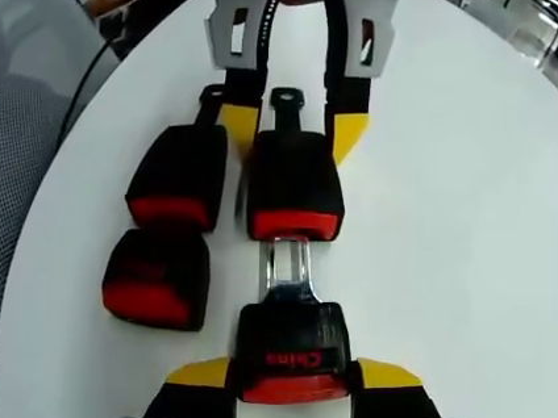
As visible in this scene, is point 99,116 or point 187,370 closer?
point 187,370

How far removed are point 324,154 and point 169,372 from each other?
0.153 m

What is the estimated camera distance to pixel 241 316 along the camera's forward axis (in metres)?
0.123

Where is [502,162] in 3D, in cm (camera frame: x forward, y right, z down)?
(23.4, 24.6, -5.6)

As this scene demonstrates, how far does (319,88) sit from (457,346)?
0.252 m

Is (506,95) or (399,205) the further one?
(506,95)

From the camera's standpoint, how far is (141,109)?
9.01 inches

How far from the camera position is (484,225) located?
0.605 feet

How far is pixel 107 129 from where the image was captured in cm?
21.3

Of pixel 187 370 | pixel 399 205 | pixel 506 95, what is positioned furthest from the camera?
pixel 506 95

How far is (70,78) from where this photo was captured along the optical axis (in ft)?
0.732

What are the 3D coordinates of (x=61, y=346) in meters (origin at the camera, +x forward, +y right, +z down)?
(0.115, -0.133, 0.080)

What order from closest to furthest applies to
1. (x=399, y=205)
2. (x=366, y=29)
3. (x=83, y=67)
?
(x=366, y=29) < (x=399, y=205) < (x=83, y=67)

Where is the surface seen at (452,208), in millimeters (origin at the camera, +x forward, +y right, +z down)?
(190, 136, -2)

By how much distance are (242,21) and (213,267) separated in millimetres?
139

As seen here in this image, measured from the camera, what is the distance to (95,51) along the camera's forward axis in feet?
0.824

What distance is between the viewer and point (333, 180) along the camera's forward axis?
15.5 centimetres

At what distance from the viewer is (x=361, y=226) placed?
6.89 inches

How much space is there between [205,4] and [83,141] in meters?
0.404

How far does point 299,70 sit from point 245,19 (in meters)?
0.169

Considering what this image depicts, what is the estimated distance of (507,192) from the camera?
0.210 metres

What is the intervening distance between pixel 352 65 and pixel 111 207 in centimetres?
18.0

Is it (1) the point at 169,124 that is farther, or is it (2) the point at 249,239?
(1) the point at 169,124
